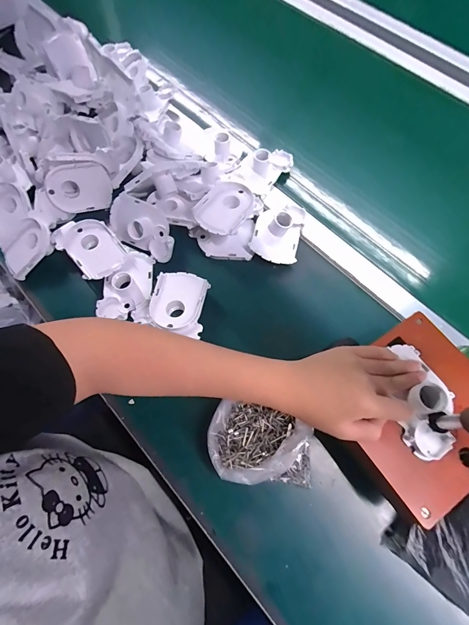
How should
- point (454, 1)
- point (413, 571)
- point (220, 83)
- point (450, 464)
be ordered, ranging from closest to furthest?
point (450, 464), point (413, 571), point (454, 1), point (220, 83)

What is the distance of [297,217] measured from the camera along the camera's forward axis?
0.46m

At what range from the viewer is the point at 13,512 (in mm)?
208

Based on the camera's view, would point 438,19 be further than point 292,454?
Yes

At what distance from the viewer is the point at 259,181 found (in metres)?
0.50

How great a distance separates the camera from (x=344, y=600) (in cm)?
31.4

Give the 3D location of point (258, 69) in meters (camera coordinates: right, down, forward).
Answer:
(0.105, -1.049, 1.363)

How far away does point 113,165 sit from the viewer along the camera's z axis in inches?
18.66

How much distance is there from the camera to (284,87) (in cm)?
139.6

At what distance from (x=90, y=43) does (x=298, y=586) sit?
78.9cm

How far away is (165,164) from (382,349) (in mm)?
348

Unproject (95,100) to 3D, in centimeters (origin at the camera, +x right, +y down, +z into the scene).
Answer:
(-21.4, -32.6, 48.4)

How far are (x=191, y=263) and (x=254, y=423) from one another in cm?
23.8

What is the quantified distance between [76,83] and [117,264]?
12.71 inches

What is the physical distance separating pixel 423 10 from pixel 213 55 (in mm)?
771

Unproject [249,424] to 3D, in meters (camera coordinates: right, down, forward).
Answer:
(0.016, 0.123, 0.343)

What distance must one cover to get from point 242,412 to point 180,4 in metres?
1.37

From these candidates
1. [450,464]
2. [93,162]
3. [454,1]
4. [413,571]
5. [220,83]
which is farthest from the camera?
[220,83]

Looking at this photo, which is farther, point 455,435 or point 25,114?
point 25,114

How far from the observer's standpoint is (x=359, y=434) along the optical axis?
0.28 m

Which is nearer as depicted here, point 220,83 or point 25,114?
point 25,114

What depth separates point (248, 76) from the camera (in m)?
1.42

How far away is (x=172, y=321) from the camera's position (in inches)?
15.46
